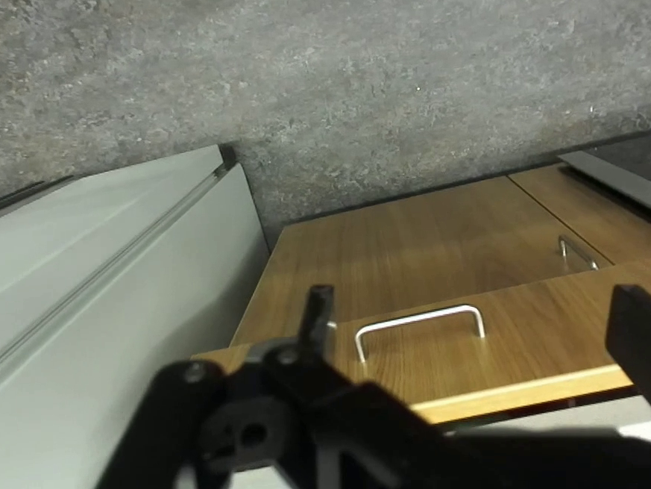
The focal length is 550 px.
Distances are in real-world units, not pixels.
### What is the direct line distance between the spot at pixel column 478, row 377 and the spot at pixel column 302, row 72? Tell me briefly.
roughly 890 millimetres

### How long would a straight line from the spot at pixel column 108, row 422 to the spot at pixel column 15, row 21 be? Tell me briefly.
Around 975 millimetres, point to point.

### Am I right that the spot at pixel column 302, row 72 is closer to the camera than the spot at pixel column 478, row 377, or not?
No.

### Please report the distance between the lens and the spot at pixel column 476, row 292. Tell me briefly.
It's roughly 610 millimetres from the lens.

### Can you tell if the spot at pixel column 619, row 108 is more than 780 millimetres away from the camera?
Yes.

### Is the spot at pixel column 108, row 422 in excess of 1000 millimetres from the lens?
No.

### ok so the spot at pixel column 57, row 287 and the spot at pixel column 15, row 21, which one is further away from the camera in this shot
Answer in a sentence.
The farther one is the spot at pixel column 15, row 21.

